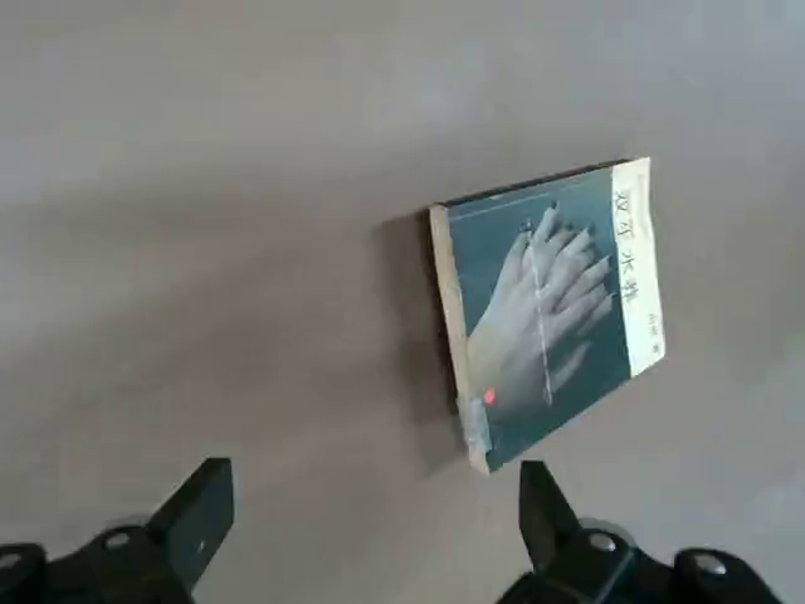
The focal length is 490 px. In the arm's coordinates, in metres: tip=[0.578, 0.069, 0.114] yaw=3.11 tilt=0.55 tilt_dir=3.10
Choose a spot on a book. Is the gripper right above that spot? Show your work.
Book: at (546, 263)
Spot straight below the gripper: (277, 381)
Gap right in the image ≈ 0.168 m
Gap up in the image ≈ 0.059 m
Image right, in the arm's axes = (cos(yaw), sin(yaw)) = (cos(3.11), sin(3.11)) = (-1.000, 0.032)
Image up, in the arm's axes = (-sin(yaw), cos(yaw)) = (-0.032, -1.000)
Move = gap right × image right + gap up × image up = 0.168 × (-1.000, 0.032) + 0.059 × (-0.032, -1.000) = (-0.170, -0.054) m
New position = tip + move = (0.578, 0.069) + (-0.170, -0.054) = (0.408, 0.015) m
Length of the move = √((-0.170)² + (-0.054)²) = 0.178 m
Lined up (within 0.02 m)? 0.178 ≥ 0.02, so no
